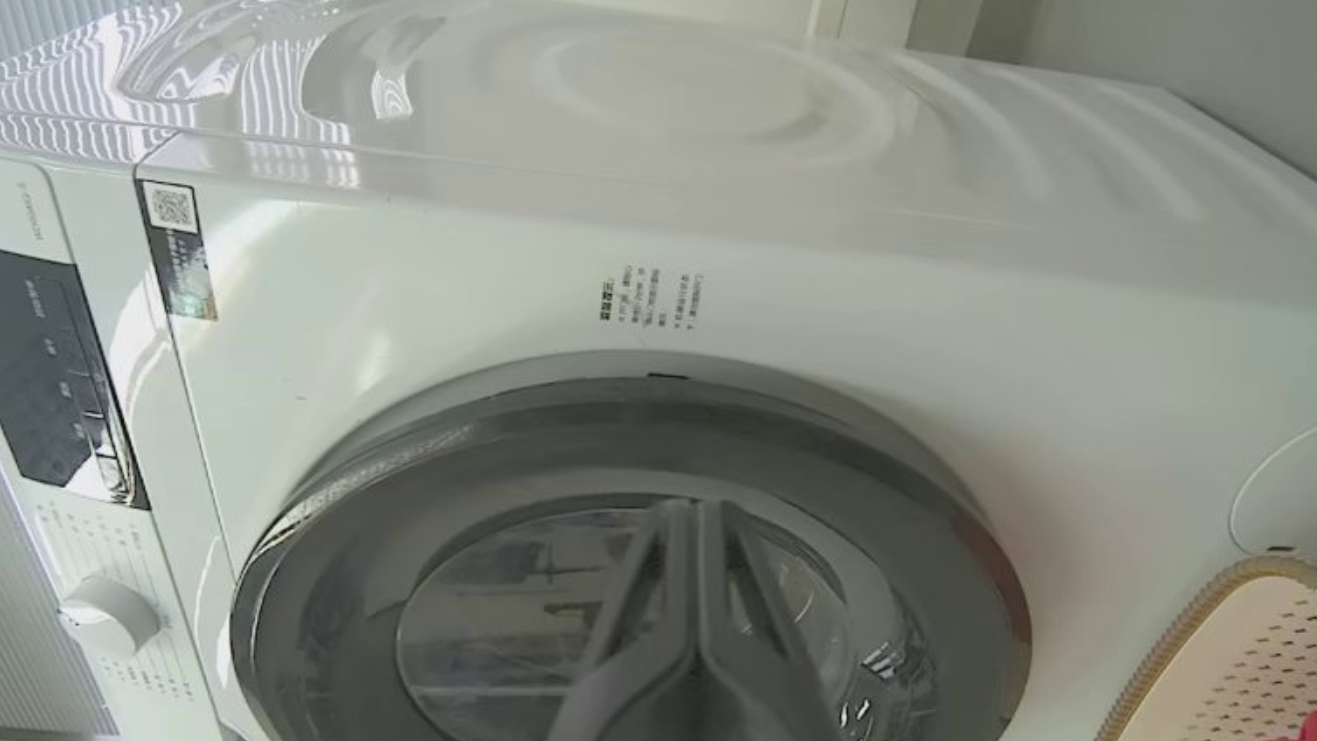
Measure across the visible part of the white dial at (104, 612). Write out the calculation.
Actual size ≈ 5.3 cm
Edges: (77, 585), (140, 648)
Apparent size = √((140 − 77)² + (648 − 585)²) = 89 px
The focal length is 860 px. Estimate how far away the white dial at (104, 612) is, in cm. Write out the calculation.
Depth = focal length × actual size ÷ apparent size = 860 × 5.3 ÷ 89 = 51.2 cm
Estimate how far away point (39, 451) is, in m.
0.46
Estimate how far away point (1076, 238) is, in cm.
43.8
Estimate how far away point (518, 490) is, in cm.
42.8
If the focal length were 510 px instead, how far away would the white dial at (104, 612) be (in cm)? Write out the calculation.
Depth = focal length × actual size ÷ apparent size = 510 × 5.3 ÷ 89 = 30.4 cm
